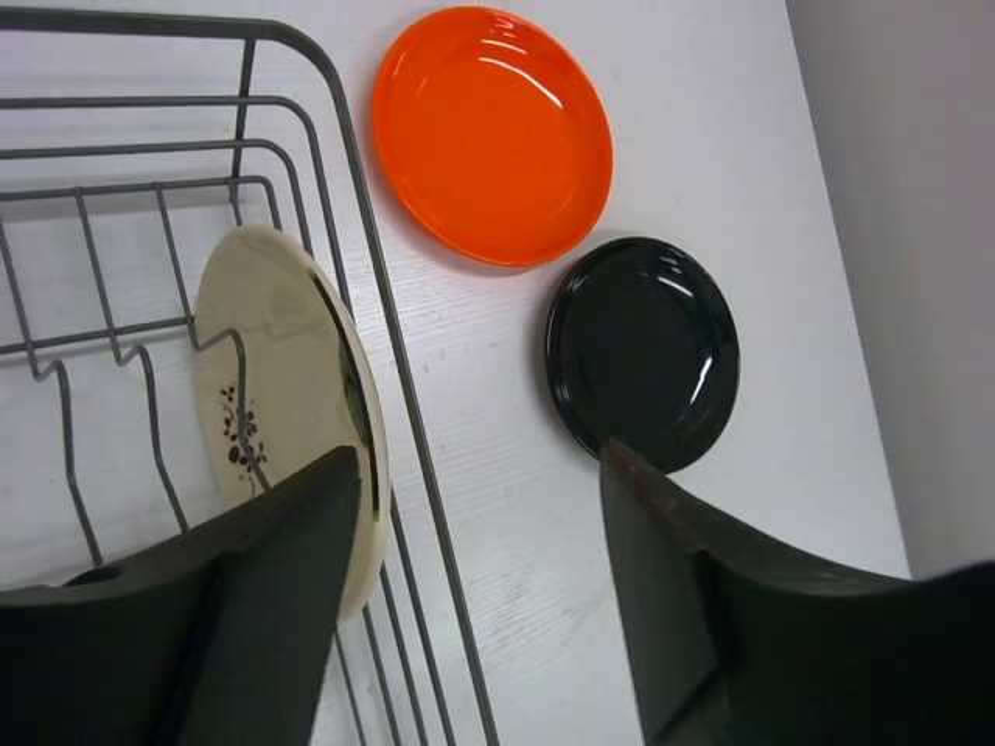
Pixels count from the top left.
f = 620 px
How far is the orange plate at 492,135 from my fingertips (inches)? 10.6 inches
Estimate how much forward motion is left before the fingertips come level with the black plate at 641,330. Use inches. 7.8 inches
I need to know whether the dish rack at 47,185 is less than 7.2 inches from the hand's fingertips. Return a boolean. False
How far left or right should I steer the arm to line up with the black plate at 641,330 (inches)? Right 3.8 inches
